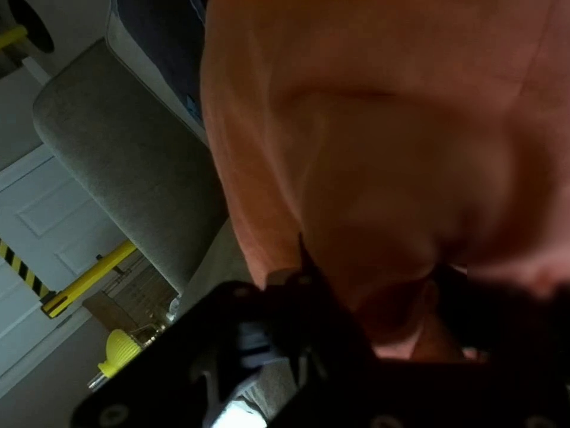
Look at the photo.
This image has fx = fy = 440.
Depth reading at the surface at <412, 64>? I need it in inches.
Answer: 5.0
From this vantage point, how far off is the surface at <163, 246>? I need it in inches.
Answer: 45.4
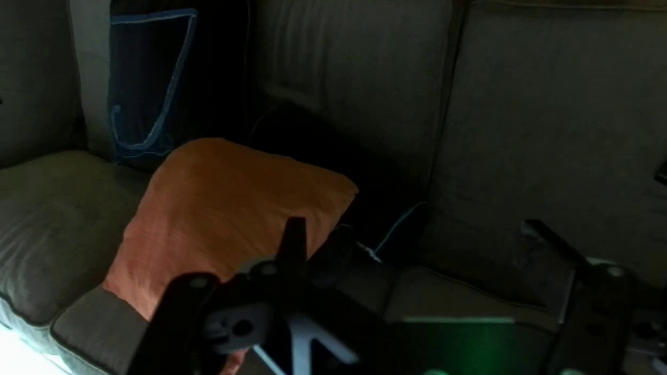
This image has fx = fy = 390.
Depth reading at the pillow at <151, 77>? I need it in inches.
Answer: 34.2
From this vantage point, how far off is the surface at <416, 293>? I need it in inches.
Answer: 30.8
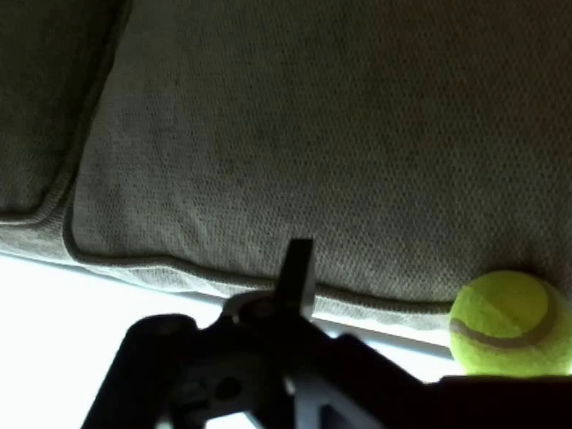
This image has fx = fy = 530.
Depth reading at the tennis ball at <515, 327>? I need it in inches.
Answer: 9.1
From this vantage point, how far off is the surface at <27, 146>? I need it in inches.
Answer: 16.4
